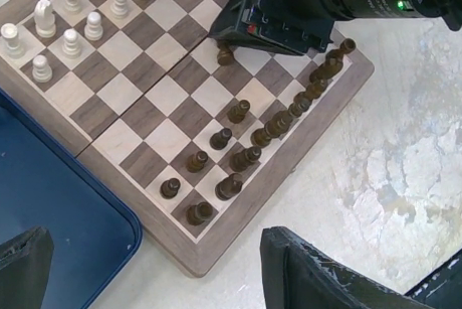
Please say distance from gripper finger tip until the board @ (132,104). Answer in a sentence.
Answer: From the fingertips, the distance to the board comes to 244 millimetres.
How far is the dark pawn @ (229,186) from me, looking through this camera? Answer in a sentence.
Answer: The estimated depth of the dark pawn @ (229,186) from the camera is 347 millimetres.
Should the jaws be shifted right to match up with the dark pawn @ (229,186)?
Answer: yes
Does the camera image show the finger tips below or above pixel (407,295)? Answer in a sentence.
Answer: In the camera image, the finger tips are above pixel (407,295).
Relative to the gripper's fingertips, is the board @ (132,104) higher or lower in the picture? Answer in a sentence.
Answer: In the picture, the board @ (132,104) appears higher than the gripper's fingertips.
